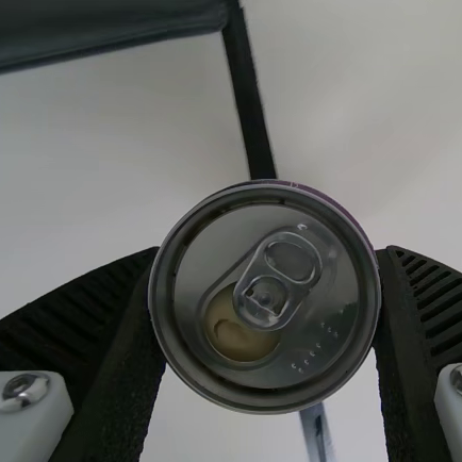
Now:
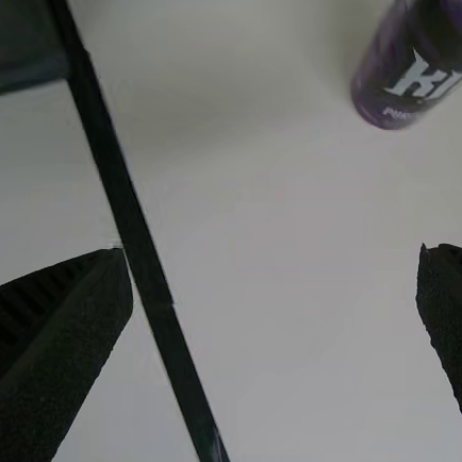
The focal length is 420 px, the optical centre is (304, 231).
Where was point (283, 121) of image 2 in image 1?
[412, 92]
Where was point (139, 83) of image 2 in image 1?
[285, 40]
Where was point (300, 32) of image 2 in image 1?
[440, 9]
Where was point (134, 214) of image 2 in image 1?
[265, 159]
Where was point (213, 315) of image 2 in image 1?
hidden
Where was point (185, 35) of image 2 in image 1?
[332, 0]
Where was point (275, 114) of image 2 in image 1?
[405, 84]
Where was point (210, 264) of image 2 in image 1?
hidden
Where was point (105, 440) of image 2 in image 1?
hidden
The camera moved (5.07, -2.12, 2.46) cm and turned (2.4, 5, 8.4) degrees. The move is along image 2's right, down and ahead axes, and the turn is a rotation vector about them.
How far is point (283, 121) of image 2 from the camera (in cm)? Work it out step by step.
Same point in image 1: (412, 92)
Lens distortion: small
Corrected for the turn = (412, 92) rotated by (-2.4, -5, -8.4) degrees = (353, 102)
Shift in x = 353 − 283 = 70 px
Pixels from centre = 353 − 304 = 49 px
Depth = (focal length × move right − pixels from centre × move ahead) / shift = (420 × 5.07 − 49 × 2.46) / 70 = (2129.4 − 120.54) / 70 = 2008.86 / 70 = 28.7 cm
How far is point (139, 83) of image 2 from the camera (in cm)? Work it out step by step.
Same point in image 1: (285, 40)
Lens distortion: small
Corrected for the turn = (285, 40) rotated by (-2.4, -5, -8.4) degrees = (222, 66)
Shift in x = 222 − 139 = 83 px
Pixels from centre = 222 − 304 = -82 px
Depth = (focal length × move right − pixels from centre × move ahead) / shift = (420 × 5.07 − (-82) × 2.46) / 83 = (2129.4 − (-201.72)) / 83 = 2331.12 / 83 = 28.1 cm
